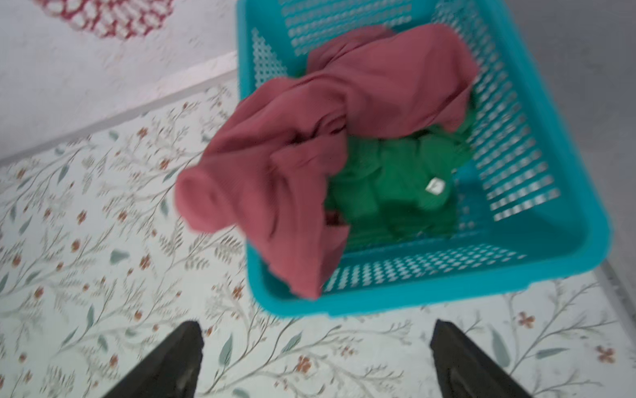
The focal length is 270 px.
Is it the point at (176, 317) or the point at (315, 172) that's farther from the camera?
point at (176, 317)
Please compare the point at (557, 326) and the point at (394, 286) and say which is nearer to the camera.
point at (394, 286)
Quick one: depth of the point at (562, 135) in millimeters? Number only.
201
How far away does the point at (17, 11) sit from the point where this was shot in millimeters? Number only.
315
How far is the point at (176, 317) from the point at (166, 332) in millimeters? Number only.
19
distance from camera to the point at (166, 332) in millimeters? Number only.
339
